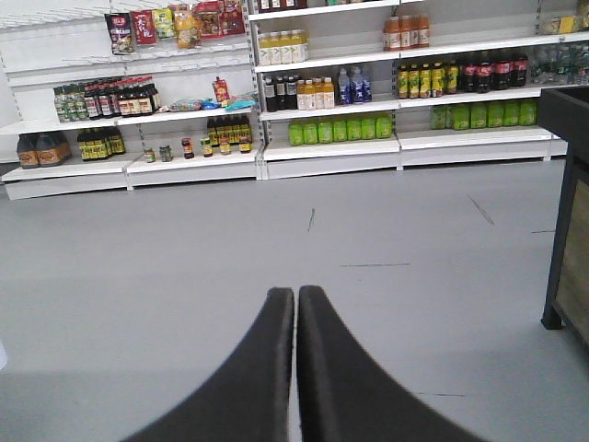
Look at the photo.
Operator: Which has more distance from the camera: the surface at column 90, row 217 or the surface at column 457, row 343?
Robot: That would be the surface at column 90, row 217.
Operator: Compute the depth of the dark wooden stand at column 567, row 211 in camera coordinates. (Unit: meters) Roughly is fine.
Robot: Around 1.3 m.
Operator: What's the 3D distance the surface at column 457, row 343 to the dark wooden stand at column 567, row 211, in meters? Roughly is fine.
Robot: 0.5 m or so.
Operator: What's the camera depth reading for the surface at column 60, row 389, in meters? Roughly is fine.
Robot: 1.4 m from the camera.
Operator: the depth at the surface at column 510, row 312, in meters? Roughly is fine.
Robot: 1.5 m or so.
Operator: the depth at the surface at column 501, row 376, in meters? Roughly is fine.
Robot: Approximately 1.4 m.
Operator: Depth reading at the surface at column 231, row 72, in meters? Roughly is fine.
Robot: It's roughly 3.2 m from the lens.
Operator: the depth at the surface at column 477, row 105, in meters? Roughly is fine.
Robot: The camera is 2.9 m from the surface at column 477, row 105.
